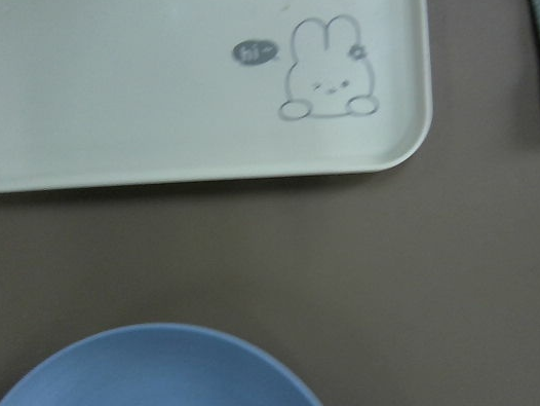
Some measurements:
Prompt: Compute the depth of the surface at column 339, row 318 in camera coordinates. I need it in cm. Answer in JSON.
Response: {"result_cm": 28.0}

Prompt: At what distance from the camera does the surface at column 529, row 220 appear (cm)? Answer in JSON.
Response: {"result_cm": 27.6}

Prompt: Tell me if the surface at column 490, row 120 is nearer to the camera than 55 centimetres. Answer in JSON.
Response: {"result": true}

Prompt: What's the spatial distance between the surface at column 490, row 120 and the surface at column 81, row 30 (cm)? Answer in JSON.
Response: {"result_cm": 26.3}

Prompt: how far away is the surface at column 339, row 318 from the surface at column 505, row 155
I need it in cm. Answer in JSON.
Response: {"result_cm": 14.0}

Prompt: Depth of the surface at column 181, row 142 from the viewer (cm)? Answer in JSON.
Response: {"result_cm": 29.7}

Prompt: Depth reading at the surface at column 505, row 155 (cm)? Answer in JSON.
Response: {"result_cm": 28.1}

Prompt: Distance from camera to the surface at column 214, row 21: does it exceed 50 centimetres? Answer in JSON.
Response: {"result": false}

